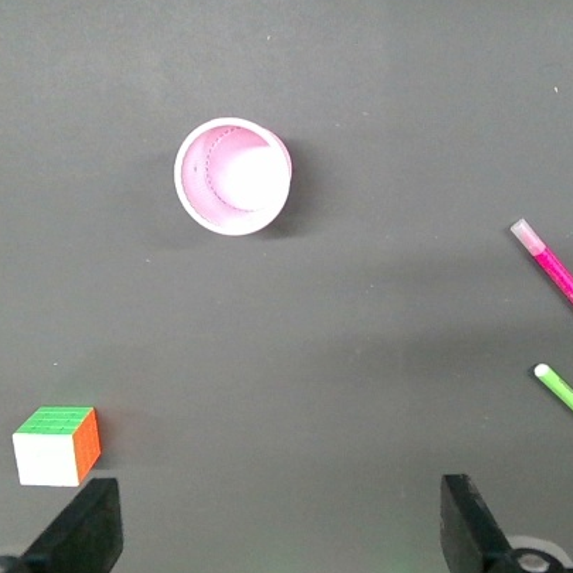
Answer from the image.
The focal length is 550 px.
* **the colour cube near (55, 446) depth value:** 54 cm.
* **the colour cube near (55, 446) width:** 9 cm.
